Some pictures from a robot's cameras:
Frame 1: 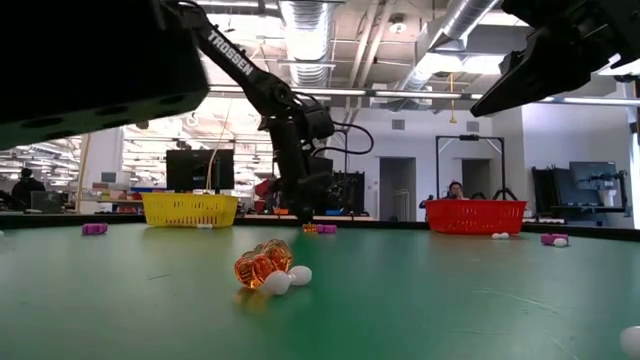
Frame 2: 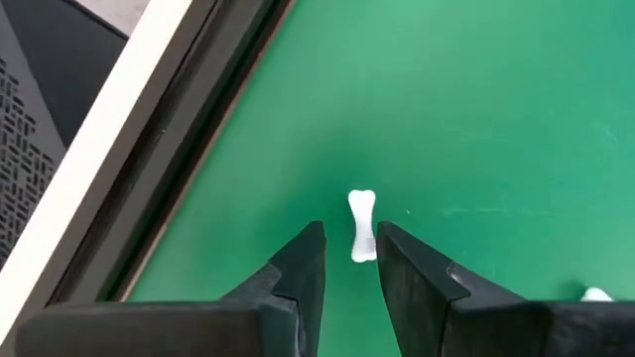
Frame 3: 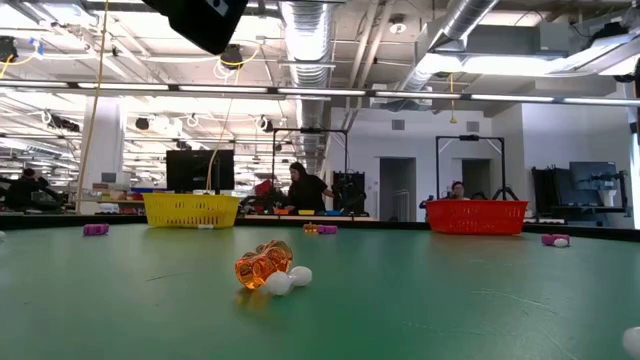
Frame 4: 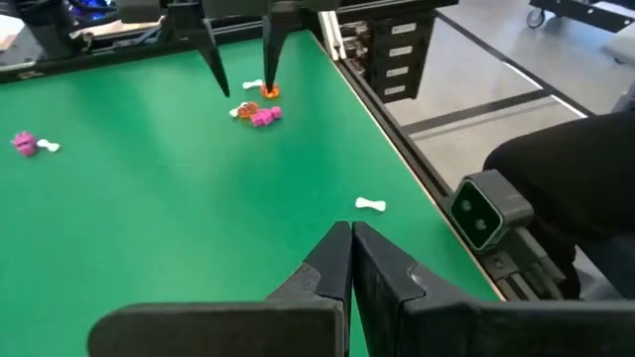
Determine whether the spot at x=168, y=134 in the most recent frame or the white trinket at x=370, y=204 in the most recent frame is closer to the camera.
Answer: Looking at the spot at x=168, y=134 in the most recent frame and the white trinket at x=370, y=204 in the most recent frame, the camera sits closer to the white trinket at x=370, y=204 in the most recent frame.
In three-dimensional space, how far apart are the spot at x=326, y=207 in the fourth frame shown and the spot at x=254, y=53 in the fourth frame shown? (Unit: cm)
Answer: The real-world distance between the spot at x=326, y=207 in the fourth frame shown and the spot at x=254, y=53 in the fourth frame shown is approximately 30.2 centimeters.
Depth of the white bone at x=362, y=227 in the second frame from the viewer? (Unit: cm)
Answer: Looking through the camera, the white bone at x=362, y=227 in the second frame is about 11.5 centimeters away.
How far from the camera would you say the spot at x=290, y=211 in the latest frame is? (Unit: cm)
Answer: The camera is separated from the spot at x=290, y=211 in the latest frame by 28.2 centimeters.
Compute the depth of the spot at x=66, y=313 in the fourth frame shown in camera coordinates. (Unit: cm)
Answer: The distance from the camera to the spot at x=66, y=313 in the fourth frame shown is 22.6 centimeters.
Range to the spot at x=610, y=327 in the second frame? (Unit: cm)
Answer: The camera is separated from the spot at x=610, y=327 in the second frame by 3.5 centimeters.
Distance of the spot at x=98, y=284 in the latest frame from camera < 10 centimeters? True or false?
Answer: False.
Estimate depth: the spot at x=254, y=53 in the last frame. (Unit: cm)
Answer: The distance between the lens and the spot at x=254, y=53 in the last frame is 47.3 centimeters.
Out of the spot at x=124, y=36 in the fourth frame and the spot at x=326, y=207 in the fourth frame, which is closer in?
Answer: Of the spot at x=124, y=36 in the fourth frame and the spot at x=326, y=207 in the fourth frame, the camera is closer to the spot at x=326, y=207 in the fourth frame.
